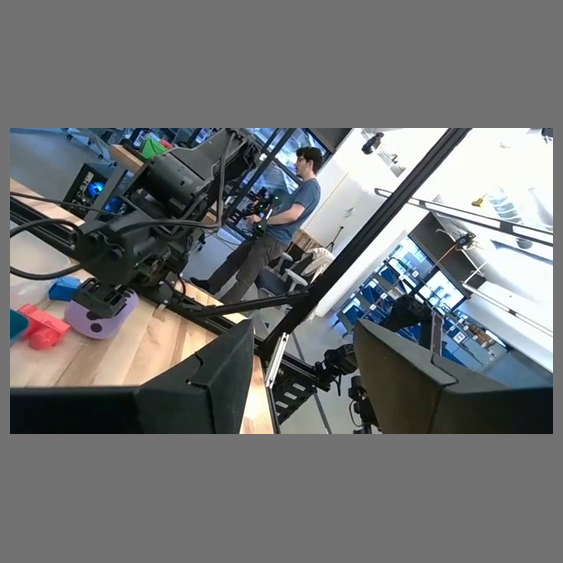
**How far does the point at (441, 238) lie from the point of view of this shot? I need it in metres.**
4.78 m

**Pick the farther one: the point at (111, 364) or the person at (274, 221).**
The person at (274, 221)

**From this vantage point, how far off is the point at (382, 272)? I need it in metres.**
4.77 m

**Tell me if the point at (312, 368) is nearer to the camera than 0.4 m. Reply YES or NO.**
NO

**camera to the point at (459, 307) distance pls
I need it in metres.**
4.79 m

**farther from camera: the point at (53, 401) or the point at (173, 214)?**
The point at (173, 214)

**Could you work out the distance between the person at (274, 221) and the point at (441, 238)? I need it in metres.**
3.76 m

